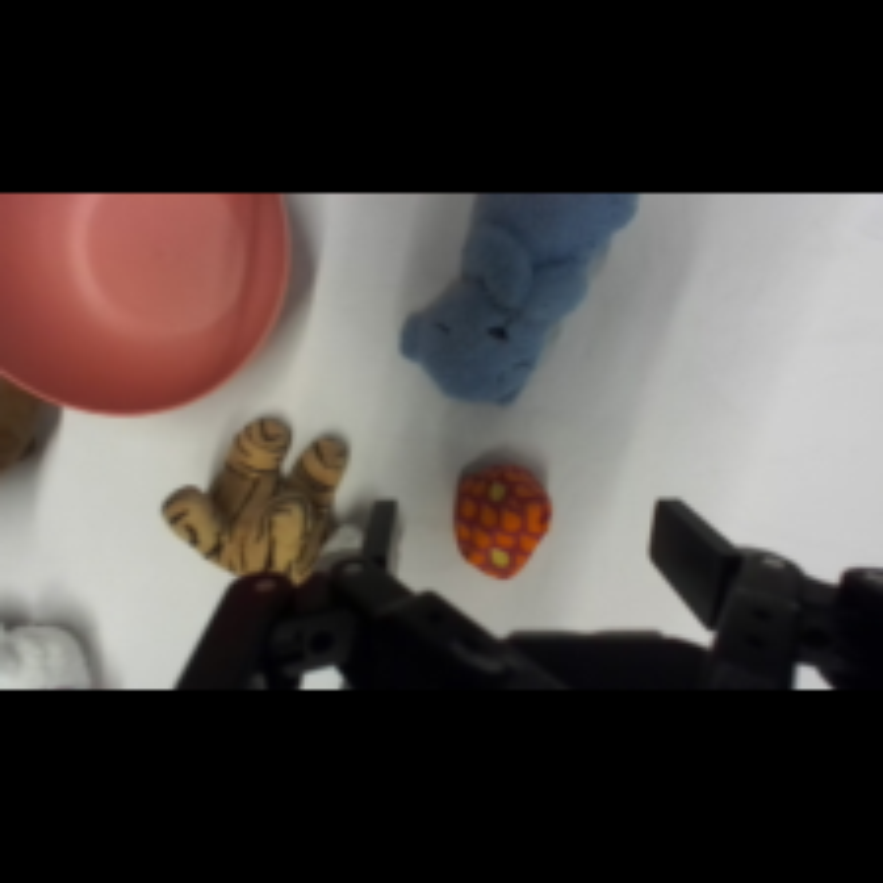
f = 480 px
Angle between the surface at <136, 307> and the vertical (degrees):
88
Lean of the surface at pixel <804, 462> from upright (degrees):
90
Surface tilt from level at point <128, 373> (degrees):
61
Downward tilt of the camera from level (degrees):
77
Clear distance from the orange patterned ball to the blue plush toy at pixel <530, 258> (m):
0.040
